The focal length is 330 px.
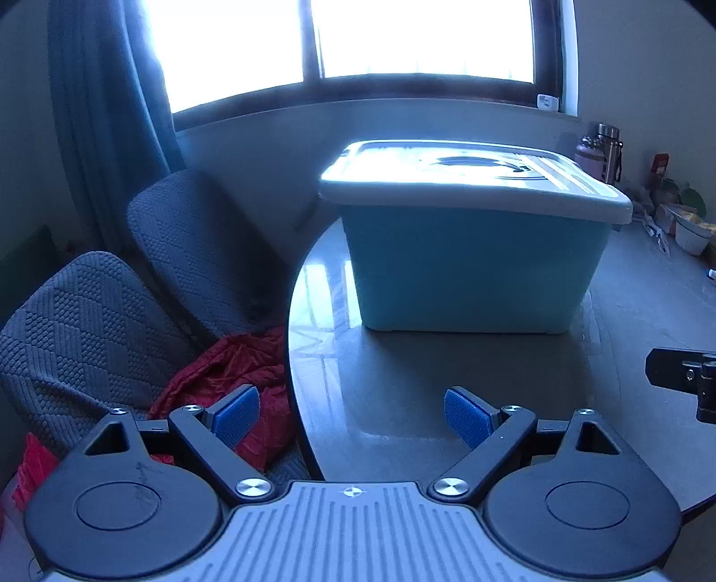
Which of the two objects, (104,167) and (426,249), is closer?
(426,249)

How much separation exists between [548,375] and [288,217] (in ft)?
2.729

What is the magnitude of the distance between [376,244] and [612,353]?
1.012ft

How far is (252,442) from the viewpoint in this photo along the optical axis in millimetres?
591

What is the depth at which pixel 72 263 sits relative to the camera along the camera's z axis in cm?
44.6

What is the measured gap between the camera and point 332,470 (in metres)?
0.249

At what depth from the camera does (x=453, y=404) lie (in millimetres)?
127

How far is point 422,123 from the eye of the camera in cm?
74.2

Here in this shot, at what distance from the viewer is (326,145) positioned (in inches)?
31.83

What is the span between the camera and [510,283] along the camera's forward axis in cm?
31.7

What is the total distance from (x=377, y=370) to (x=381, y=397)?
0.034m

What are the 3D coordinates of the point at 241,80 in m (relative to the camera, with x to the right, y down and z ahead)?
(-0.359, -0.709, 0.822)

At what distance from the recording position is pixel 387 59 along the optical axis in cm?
77.8

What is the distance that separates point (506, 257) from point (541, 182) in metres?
0.081

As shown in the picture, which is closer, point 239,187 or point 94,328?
point 94,328

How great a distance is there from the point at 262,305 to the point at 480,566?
2.970ft

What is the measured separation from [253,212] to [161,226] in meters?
0.344

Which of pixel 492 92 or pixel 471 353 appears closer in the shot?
pixel 471 353

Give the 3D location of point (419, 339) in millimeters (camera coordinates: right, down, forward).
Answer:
(69, 33, 369)

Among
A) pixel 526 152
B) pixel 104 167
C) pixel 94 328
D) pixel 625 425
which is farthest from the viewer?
pixel 104 167

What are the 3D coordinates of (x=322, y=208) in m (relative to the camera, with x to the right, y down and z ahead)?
(-0.098, -0.285, 0.923)

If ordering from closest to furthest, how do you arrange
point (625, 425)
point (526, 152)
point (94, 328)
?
point (625, 425), point (526, 152), point (94, 328)

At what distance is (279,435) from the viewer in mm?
610
